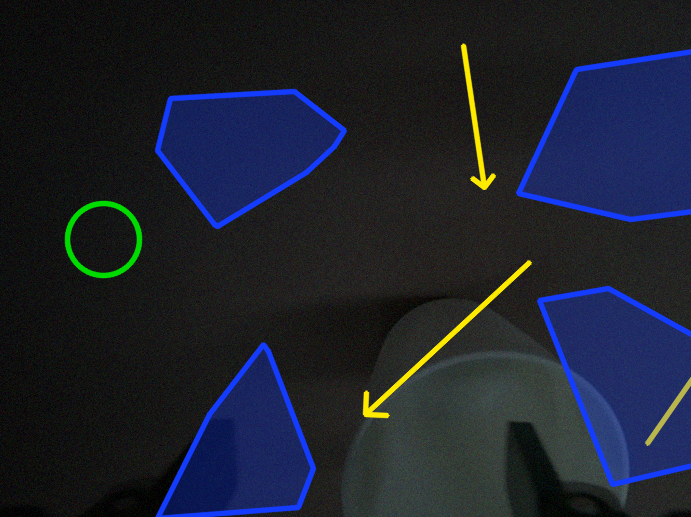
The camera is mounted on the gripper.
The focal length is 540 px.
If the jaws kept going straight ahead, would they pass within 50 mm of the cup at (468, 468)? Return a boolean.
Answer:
True
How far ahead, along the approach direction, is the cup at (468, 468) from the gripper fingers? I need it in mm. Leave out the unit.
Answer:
32
